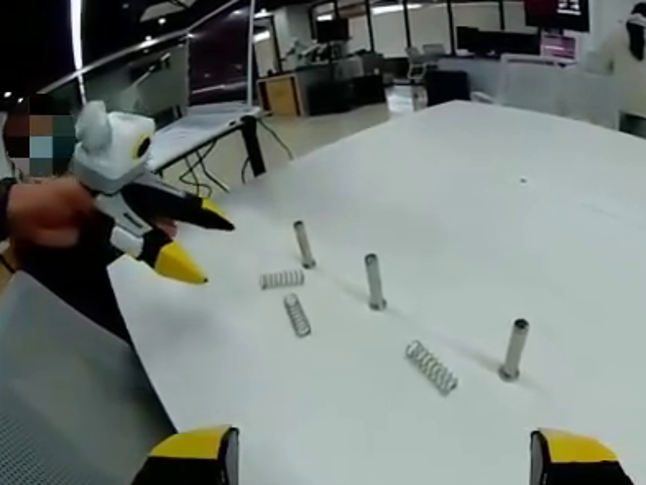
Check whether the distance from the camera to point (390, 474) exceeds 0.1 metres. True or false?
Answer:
true
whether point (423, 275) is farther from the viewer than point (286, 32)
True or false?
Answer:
false
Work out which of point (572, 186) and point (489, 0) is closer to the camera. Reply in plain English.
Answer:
Point (572, 186) is closest.
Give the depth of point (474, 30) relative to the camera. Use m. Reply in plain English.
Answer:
That's 4.31 metres.
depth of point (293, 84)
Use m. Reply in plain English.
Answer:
About 4.93 metres from the camera.
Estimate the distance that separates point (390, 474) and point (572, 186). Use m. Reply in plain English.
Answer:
Somewhere around 0.53 metres.
